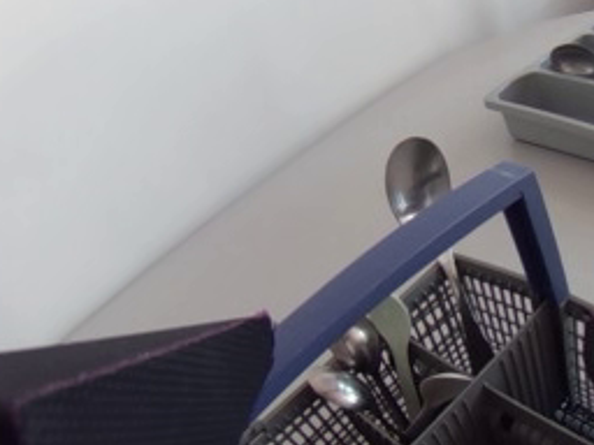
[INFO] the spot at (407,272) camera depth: 17 cm
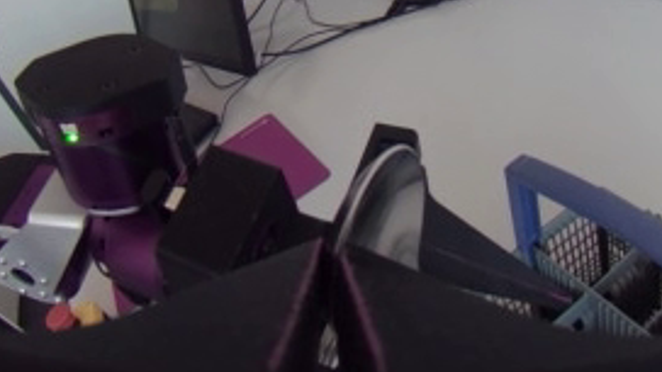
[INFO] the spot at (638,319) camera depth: 36 cm
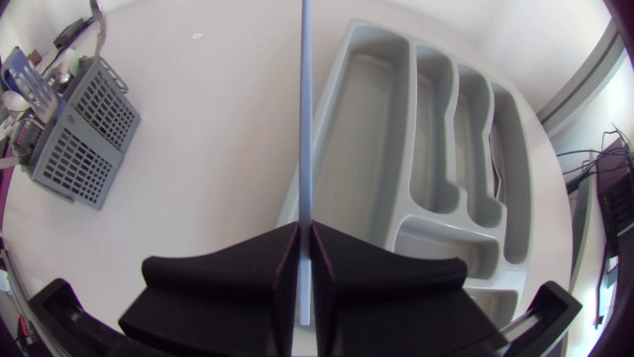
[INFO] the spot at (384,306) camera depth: 4 cm
